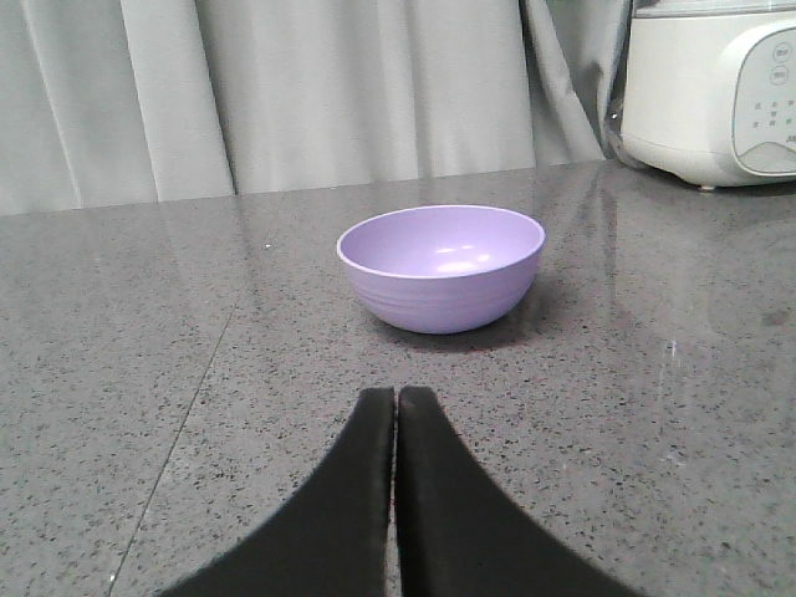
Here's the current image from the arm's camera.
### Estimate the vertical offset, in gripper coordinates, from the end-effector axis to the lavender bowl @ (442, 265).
Down by 8.2 cm.

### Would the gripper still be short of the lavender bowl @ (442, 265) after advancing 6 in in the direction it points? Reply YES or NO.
YES.

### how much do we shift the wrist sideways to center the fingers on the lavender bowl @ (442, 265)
Right by 3.6 cm.

